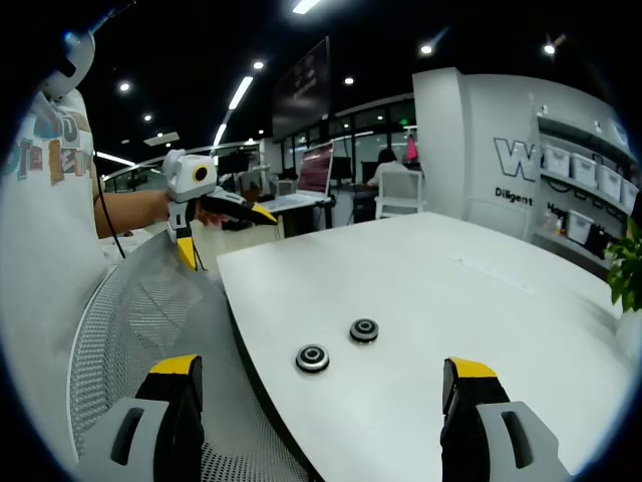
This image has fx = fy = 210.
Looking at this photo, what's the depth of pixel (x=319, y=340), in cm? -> approximately 29.9 centimeters
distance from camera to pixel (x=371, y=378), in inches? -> approximately 9.1 inches
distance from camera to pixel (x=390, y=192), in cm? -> approximately 191.2 centimeters
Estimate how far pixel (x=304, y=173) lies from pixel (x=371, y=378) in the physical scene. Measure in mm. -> approximately 941 millimeters
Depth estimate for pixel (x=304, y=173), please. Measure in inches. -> approximately 38.6 inches
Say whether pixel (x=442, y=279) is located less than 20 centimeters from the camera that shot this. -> no
